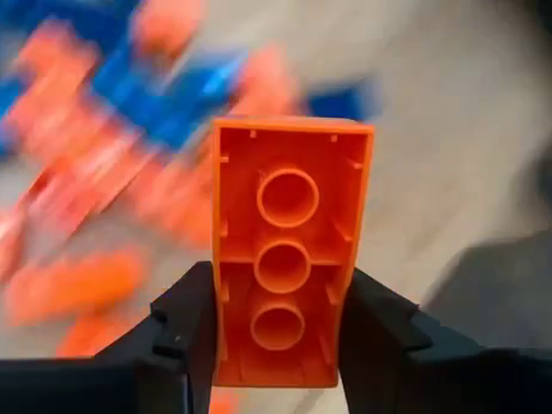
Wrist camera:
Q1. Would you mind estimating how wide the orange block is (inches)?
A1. 1.3

